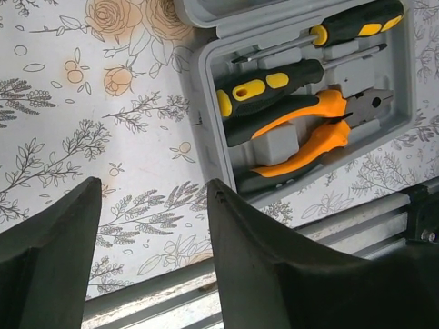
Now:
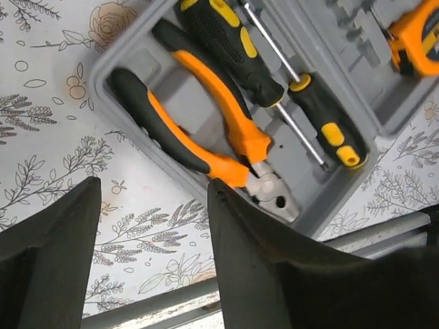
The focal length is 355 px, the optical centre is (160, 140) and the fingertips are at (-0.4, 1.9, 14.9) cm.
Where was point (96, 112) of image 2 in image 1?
[93, 95]
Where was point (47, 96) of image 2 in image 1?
[46, 80]
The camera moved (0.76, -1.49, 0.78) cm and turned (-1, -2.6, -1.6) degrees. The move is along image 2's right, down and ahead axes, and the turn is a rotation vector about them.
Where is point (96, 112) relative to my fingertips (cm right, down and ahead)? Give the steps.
In image 1: (93, 95)
Lens distortion: small
Without the rotation = (93, 95) rotated by (1, 2.6, 1.6) degrees = (111, 87)
Parallax in y = 87 - 112 = -25 px
Pixels from centre = 87 - 140 = -53 px
Depth = (focal length × move down - pixels from centre × move ahead) / parallax = (355 × (-1.49) - (-53) × 0.78) / (-25) = (-528.95 - (-41.34)) / (-25) = -487.61 / (-25) = 19.5 cm
Right of the camera = (x - centre x) × depth / focal length = (96 - 160) × 19.5 / 355 = -3.5 cm
Down from the camera = (y - centre y) × depth / focal length = (112 - 140) × 19.5 / 355 = -1.5 cm
Offset = (right, down, depth) - fingertips = (-3.5, -1.5, 19.5) - (-0.4, 1.9, 14.9) = (-3.1, -3.4, 4.6) cm
Between the fingers? no
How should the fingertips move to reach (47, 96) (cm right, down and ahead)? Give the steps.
In image 1: (46, 80)
Lens distortion: small
Without the rotation = (46, 80) rotated by (1, 2.6, 1.6) degrees = (65, 72)
Parallax in y = 72 - 96 = -24 px
Pixels from centre = 72 - 140 = -68 px
Depth = (focal length × move down - pixels from centre × move ahead) / parallax = (355 × (-1.49) - (-68) × 0.78) / (-24) = (-528.95 - (-53.04)) / (-24) = -475.91 / (-24) = 19.8 cm
Right of the camera = (x - centre x) × depth / focal length = (47 - 160) × 19.8 / 355 = -6.3 cm
Down from the camera = (y - centre y) × depth / focal length = (96 - 140) × 19.8 / 355 = -2.5 cm
Offset = (right, down, depth) - fingertips = (-6.3, -2.5, 19.8) - (-0.4, 1.9, 14.9) = (-5.9, -4.4, 4.9) cm
Between the fingers? no
